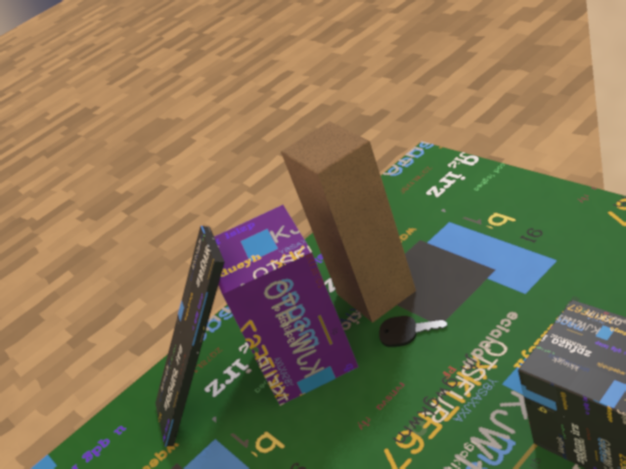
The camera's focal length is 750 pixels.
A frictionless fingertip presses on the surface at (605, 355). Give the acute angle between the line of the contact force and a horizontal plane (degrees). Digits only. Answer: 90
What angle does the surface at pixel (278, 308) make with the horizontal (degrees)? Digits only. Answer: 90
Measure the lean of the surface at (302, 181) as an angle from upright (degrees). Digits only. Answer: 0
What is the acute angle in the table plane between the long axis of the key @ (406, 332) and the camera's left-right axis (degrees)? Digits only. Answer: 7
